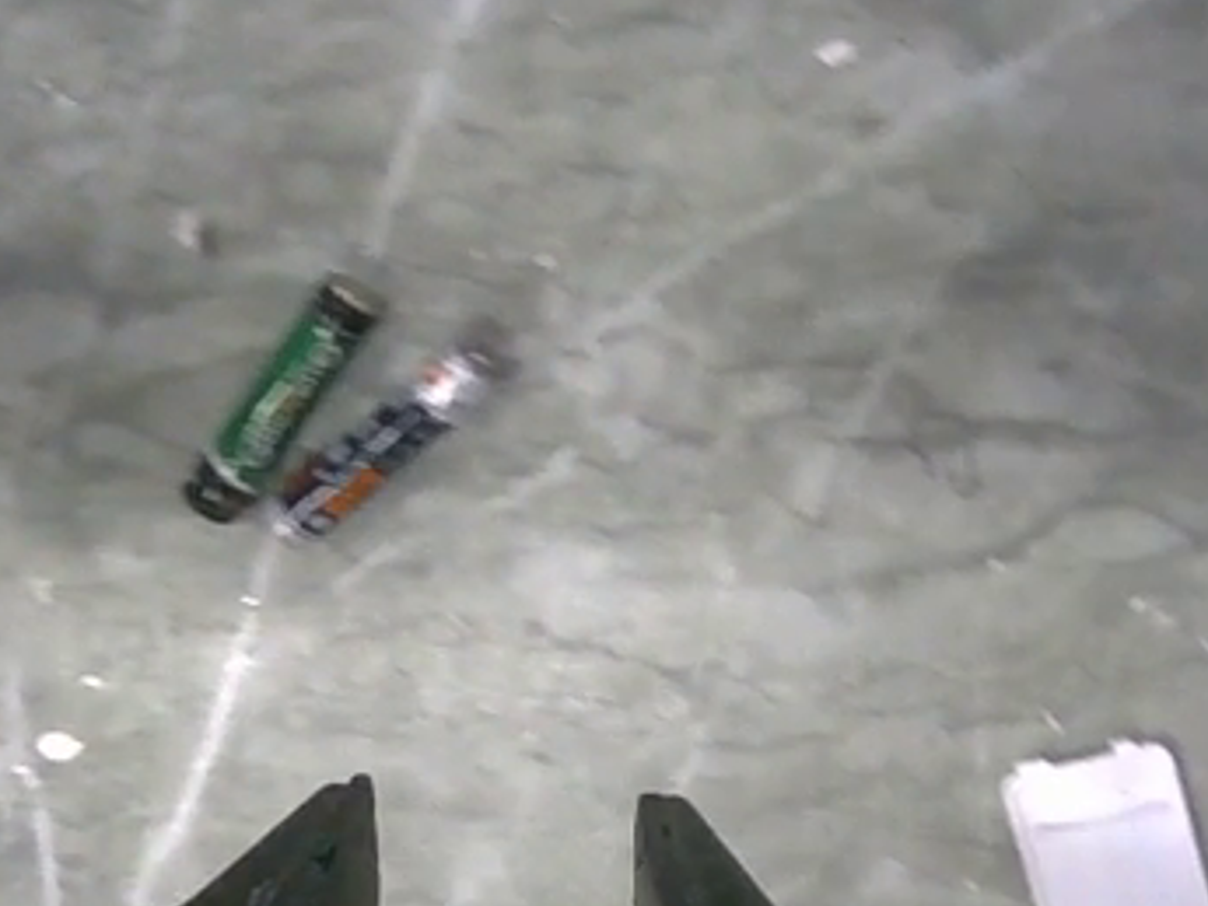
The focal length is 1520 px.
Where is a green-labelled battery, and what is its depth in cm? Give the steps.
Location: (327, 337)
Edge pixels: (204, 516), (361, 285)
Size in the image = sqrt((361 - 204)^2 + (516 - 285)^2) = 279 px
Real size ≈ 4.4 cm
Depth = focal length * real size / size in the image = 1520 * 4.4 / 279 = 24.0 cm
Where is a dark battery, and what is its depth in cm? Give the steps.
Location: (348, 470)
Edge pixels: (278, 530), (505, 337)
Size in the image = sqrt((505 - 278)^2 + (530 - 337)^2) = 298 px
Real size ≈ 4.6 cm
Depth = focal length * real size / size in the image = 1520 * 4.6 / 298 = 23.5 cm
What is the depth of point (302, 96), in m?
0.220
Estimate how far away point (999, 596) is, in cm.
21.7
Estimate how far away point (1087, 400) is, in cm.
20.5
